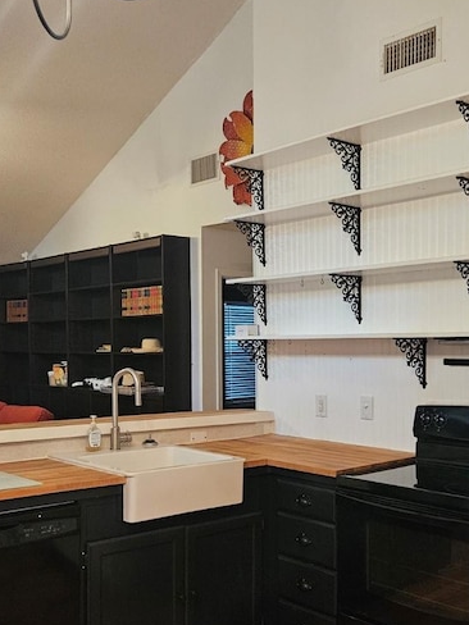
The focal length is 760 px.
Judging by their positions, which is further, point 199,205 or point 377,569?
point 199,205

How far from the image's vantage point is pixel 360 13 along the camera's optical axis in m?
3.67

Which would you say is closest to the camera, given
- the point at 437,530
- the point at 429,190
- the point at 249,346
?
the point at 437,530

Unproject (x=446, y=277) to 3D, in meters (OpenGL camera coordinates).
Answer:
(0.92, 0.15, -3.29)

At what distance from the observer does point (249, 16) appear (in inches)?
215

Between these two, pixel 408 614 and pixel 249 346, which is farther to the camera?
pixel 249 346

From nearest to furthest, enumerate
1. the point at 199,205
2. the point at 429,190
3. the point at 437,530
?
the point at 437,530 < the point at 429,190 < the point at 199,205

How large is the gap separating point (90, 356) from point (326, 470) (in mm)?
4071

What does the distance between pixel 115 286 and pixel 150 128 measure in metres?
1.30

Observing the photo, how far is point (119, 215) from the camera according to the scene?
6534 mm

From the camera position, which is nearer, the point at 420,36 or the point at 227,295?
the point at 420,36

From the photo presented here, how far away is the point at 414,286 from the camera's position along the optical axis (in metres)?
3.42

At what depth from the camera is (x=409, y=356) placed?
11.0 feet

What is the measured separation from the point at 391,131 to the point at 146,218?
3.17m

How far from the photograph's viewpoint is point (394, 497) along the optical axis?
8.83 feet

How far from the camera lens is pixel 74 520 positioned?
8.75ft

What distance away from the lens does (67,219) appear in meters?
7.15

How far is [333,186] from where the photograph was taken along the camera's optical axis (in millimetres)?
3760

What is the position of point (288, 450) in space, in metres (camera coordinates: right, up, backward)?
(0.26, -0.65, -3.51)

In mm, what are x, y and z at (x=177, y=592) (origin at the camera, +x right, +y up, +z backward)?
(-227, -1113, -2935)

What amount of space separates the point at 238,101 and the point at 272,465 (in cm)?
310

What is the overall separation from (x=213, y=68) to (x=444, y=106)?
117 inches

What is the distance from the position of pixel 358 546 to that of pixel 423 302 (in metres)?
1.14
